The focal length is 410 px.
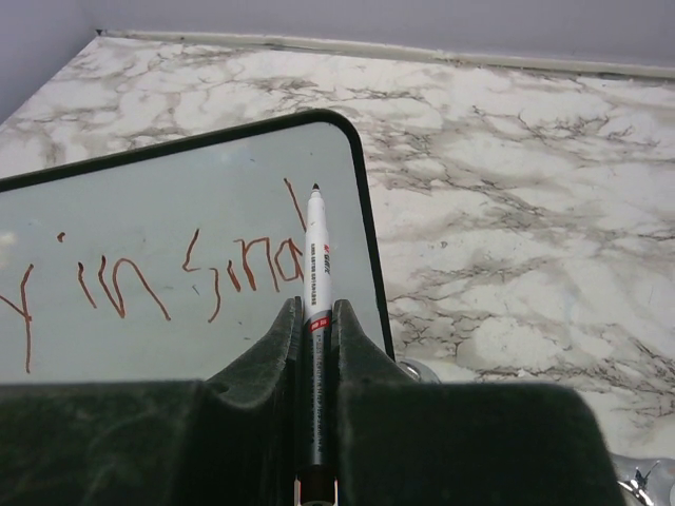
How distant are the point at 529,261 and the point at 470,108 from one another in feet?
0.722

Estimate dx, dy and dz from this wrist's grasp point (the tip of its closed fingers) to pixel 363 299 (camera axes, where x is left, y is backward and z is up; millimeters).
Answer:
(-20, -110, -8)

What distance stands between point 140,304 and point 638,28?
60.8 cm

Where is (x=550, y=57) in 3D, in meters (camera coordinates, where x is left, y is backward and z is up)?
(-0.273, -0.534, 0.260)

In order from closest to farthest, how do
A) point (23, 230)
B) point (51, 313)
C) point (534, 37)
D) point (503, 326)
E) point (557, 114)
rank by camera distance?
point (23, 230)
point (51, 313)
point (503, 326)
point (557, 114)
point (534, 37)

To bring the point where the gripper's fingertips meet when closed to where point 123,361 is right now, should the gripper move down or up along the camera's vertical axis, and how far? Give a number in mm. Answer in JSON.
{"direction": "down", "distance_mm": 47}

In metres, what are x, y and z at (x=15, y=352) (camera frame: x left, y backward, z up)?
(0.196, -0.246, -0.058)

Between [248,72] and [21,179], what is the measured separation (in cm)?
45.4

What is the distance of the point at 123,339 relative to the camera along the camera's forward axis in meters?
0.252

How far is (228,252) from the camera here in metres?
0.230

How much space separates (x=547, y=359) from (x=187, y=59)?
2.070ft

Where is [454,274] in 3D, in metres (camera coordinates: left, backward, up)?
(-0.103, -0.376, -0.017)

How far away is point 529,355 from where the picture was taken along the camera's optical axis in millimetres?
329

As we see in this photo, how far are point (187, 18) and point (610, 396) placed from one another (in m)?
0.762

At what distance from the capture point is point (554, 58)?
0.532 meters

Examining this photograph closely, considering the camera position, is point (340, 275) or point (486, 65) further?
point (486, 65)

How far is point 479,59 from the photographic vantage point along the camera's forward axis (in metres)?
0.546

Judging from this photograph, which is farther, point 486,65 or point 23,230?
point 486,65

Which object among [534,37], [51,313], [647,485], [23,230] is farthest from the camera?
[534,37]

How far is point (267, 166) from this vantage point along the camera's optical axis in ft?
0.680

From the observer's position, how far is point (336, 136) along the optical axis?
0.669 ft

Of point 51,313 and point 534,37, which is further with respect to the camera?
point 534,37

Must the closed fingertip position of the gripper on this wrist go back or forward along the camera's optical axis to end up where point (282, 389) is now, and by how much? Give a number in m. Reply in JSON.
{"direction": "back", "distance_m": 0.073}

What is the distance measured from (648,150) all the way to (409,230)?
27.1 centimetres

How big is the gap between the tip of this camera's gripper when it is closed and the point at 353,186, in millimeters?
91

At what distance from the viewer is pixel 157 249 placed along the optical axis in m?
0.224

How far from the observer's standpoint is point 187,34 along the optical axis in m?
0.676
